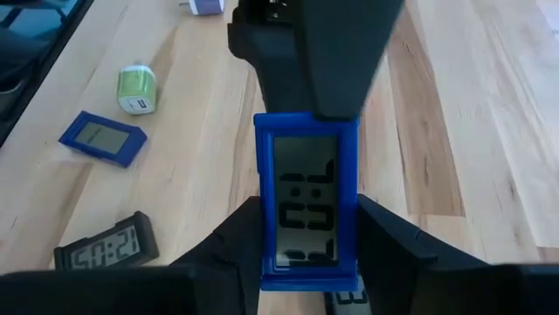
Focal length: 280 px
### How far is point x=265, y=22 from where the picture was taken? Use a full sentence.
The camera is separated from point x=265, y=22 by 149 mm.

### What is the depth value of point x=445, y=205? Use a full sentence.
The estimated depth of point x=445, y=205 from the camera is 219 mm.

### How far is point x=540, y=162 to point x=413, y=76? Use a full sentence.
As the crow flies, point x=540, y=162 to point x=413, y=76 is 128 mm.

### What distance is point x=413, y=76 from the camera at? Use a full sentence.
The distance between the lens and point x=413, y=76 is 282 mm.

